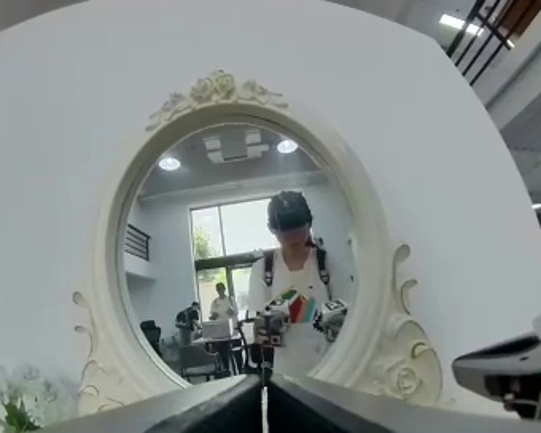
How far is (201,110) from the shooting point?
19.47 inches

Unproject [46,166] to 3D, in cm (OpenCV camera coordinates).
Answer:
(-57.1, -15.1, 48.2)

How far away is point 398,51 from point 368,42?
0.359ft

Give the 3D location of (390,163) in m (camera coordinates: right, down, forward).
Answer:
(0.264, -0.123, 0.502)

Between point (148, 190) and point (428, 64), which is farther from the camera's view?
point (428, 64)

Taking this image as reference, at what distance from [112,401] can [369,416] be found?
0.459 meters

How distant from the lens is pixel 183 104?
1.589ft

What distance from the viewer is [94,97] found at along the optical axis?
0.563 metres

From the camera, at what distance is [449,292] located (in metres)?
0.410

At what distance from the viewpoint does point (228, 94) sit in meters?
0.493

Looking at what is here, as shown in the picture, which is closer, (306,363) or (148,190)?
(306,363)

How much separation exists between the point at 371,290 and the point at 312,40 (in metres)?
0.713

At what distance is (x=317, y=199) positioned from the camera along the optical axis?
47.3 cm

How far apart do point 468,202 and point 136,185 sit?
764 mm

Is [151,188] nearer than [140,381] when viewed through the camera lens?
No

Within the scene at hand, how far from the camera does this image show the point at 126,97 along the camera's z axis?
55.0 cm

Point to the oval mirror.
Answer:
(228, 244)

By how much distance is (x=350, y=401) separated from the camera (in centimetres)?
6.4
